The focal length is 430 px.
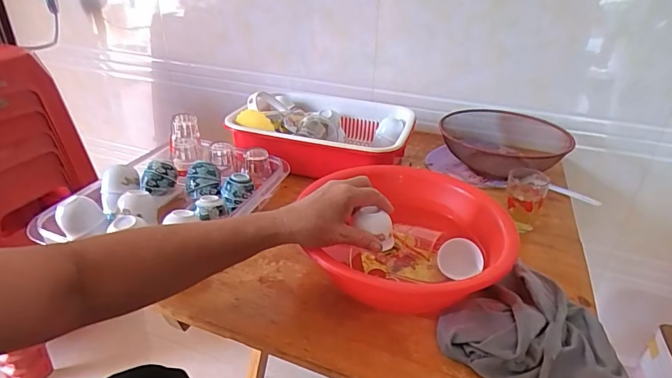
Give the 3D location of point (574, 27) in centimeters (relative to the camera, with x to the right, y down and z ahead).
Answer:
(45.4, -30.8, 81.2)

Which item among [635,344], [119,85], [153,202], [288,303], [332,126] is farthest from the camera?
[119,85]

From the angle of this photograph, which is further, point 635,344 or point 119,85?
point 119,85

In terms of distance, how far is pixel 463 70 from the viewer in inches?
36.65

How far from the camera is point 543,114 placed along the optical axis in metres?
0.88

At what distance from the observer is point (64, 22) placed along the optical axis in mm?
1150

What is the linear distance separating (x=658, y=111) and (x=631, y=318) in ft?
1.66

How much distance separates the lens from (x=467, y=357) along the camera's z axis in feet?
1.43

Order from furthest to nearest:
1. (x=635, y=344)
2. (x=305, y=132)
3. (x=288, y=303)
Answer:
(x=635, y=344) > (x=305, y=132) > (x=288, y=303)

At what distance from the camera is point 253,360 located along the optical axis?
876 millimetres

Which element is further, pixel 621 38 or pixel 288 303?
pixel 621 38

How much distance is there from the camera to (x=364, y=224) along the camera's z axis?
500mm

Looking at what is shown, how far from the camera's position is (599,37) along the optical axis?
810 millimetres

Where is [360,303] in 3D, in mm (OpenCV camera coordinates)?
(29, 134, 501)

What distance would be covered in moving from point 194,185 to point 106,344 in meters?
0.69

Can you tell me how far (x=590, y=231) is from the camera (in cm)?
98.0

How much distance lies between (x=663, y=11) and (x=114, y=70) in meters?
1.29

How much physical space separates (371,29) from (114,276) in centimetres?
75.8

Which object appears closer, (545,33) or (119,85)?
(545,33)

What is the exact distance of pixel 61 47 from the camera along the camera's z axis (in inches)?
44.93

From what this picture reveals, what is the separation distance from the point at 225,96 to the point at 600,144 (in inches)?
34.75

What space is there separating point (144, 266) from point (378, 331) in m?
0.25

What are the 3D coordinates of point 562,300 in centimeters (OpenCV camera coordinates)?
(24.8, 12.2, 46.7)
